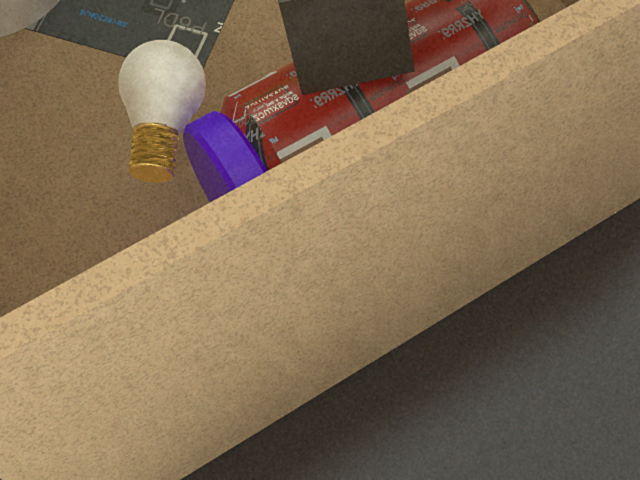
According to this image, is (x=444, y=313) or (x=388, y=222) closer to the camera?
(x=388, y=222)

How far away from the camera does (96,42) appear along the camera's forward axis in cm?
45.3

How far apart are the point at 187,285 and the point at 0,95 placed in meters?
0.241

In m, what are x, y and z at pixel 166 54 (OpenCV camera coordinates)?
(-0.055, -0.067, 0.367)

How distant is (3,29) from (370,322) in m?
0.224

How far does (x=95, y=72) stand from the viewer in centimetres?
44.8

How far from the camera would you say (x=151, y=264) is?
0.226m

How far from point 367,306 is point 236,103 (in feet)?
0.303

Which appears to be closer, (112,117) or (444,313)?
(444,313)

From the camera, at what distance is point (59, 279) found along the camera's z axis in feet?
1.332

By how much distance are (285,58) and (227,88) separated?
3.0 cm

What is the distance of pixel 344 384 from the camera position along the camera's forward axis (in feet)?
1.280

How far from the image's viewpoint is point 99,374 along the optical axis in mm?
254

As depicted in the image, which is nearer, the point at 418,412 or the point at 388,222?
the point at 388,222

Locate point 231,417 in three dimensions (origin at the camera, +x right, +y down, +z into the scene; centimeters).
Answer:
(-3.0, 6.1, 34.8)

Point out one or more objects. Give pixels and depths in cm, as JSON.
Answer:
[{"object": "bulb", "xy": [159, 104], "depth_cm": 36.6}]

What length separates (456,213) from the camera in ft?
1.010

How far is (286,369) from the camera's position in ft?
1.112
